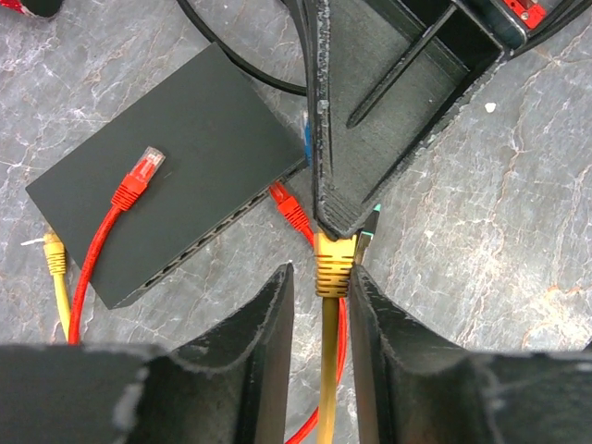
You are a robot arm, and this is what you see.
From where this photo was taken, how far away is point [130, 227]?
Options: 184 millimeters | 264 millimeters | 378 millimeters | 542 millimeters
264 millimeters
distance point [548, 327] and point [211, 179]
Options: 429 millimeters | 74 millimeters | 239 millimeters | 133 millimeters
239 millimeters
Please report the distance between the lens and point [211, 179].
Options: 260 millimeters | 173 millimeters
260 millimeters
How far does the camera sit from point [31, 236]?
Options: 528 millimeters | 299 millimeters
299 millimeters
the depth at point [11, 74]?
Options: 597 millimeters | 313 millimeters
313 millimeters
Which of point [552, 215] and point [105, 87] is at the front, depth-wise?
Options: point [552, 215] | point [105, 87]
point [552, 215]
